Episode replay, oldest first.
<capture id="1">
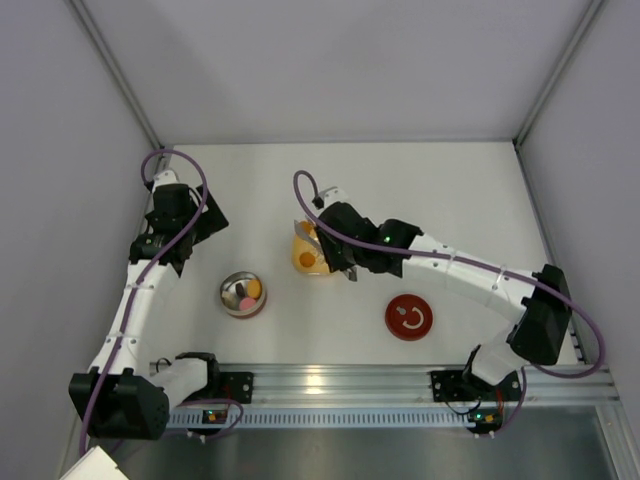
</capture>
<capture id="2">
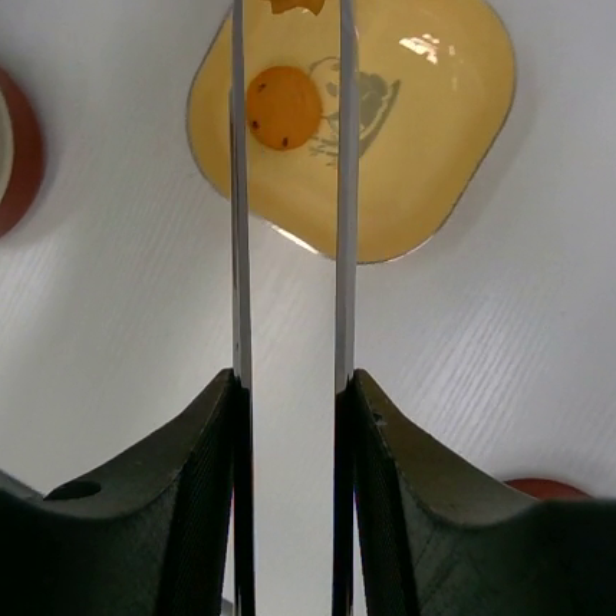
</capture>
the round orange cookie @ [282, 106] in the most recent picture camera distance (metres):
0.296
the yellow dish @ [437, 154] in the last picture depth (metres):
0.295
